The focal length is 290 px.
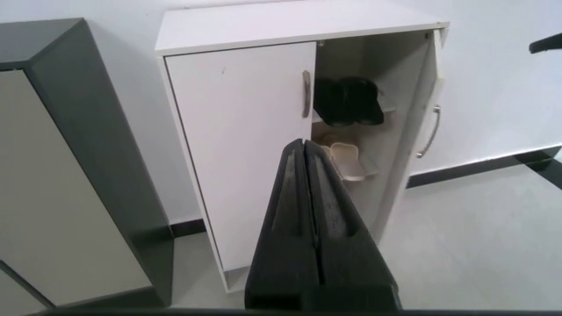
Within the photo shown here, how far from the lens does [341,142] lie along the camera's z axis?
3.235 feet

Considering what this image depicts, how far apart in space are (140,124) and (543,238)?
5.208 feet

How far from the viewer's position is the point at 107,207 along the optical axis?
2.097 ft

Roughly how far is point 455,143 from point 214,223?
1.134m

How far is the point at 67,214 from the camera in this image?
2.028 feet

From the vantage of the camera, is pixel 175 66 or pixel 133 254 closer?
pixel 175 66

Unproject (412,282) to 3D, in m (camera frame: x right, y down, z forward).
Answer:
(0.477, 0.433, 1.035)

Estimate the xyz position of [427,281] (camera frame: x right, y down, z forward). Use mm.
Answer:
(534, 432, 1039)

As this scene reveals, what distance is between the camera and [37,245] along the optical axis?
2.134 ft

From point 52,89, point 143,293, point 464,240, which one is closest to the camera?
point 52,89

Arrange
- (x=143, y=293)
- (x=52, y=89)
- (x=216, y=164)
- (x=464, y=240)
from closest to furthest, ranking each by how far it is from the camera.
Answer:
(x=52, y=89) < (x=216, y=164) < (x=143, y=293) < (x=464, y=240)

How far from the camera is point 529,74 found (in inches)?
43.96

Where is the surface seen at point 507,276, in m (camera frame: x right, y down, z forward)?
(0.842, 0.425, 1.059)

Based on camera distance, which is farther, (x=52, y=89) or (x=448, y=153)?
(x=448, y=153)

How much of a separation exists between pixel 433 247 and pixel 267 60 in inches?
40.20

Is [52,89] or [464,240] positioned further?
[464,240]

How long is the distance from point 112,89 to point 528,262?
155.5cm

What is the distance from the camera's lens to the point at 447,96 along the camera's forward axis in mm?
1098

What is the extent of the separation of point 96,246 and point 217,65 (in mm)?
543

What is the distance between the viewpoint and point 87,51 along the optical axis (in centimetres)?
64.1

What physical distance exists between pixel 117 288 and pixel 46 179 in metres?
0.425

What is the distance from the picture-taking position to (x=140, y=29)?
69.6 cm

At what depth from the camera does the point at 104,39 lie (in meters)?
0.693
